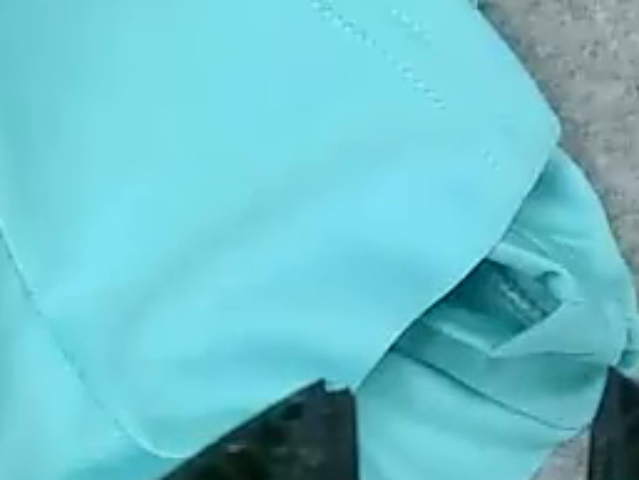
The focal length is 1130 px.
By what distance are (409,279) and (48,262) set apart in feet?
0.211

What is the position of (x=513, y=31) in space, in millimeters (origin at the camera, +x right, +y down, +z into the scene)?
(39, -42, 227)

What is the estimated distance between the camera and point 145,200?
0.207m

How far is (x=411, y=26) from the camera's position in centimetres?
20.8

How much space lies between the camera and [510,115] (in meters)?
0.206

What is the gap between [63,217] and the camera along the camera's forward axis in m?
0.208

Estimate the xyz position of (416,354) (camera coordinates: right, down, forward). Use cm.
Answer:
(2.0, 2.4, 23.1)

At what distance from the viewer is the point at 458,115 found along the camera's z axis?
20.7 cm

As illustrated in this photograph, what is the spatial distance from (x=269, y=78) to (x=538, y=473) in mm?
109

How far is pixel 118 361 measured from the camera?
0.207 metres

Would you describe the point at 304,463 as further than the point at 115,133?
No

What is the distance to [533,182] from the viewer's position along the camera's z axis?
205mm

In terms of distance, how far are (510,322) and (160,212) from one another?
0.235 ft

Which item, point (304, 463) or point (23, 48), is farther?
point (23, 48)

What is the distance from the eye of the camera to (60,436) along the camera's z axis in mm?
210

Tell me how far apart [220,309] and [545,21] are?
8.8cm

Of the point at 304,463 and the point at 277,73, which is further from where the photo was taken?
the point at 277,73

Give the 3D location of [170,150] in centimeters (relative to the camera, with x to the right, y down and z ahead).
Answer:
(-2.7, -1.6, 20.7)

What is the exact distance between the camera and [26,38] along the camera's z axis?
0.205 metres

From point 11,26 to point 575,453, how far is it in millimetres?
147

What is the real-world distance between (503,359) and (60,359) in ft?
0.283
